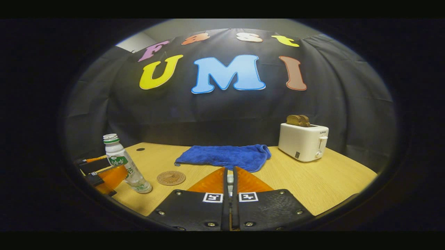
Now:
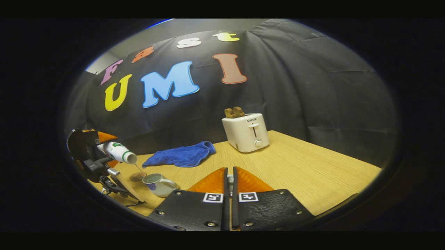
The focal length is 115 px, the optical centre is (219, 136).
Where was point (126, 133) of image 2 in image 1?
[158, 117]
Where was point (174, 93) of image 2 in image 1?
[235, 85]
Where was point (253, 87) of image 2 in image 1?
[310, 97]
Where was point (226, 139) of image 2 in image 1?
[276, 144]
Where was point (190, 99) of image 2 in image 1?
[252, 95]
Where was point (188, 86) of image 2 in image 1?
[253, 81]
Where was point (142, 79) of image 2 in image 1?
[196, 62]
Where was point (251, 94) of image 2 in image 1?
[307, 104]
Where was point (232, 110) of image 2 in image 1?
[300, 118]
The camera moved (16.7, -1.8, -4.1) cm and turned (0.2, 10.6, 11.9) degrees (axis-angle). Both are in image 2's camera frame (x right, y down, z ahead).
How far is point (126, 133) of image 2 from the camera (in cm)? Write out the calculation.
Same point in image 1: (158, 117)
Lens distortion: too large to triangulate
Estimated depth ~ 61.5 cm
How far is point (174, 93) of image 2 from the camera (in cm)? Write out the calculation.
Same point in image 1: (235, 85)
Lens distortion: too large to triangulate
Estimated depth ~ 55.6 cm
